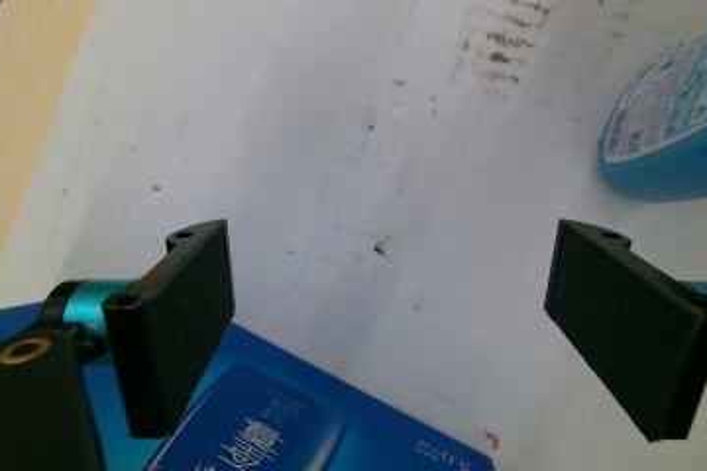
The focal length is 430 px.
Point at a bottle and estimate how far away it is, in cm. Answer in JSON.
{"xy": [684, 148], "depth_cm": 16.8}
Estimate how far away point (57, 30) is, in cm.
31.3
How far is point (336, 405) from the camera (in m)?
0.24
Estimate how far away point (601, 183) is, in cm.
24.8
